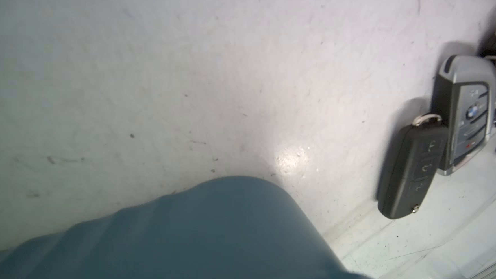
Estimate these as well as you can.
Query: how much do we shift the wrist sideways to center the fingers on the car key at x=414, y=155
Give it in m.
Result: Right 0.08 meters
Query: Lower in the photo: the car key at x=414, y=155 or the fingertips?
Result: The fingertips
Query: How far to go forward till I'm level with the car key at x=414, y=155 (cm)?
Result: 3 centimeters
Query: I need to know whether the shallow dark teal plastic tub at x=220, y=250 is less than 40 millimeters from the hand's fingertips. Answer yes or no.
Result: No
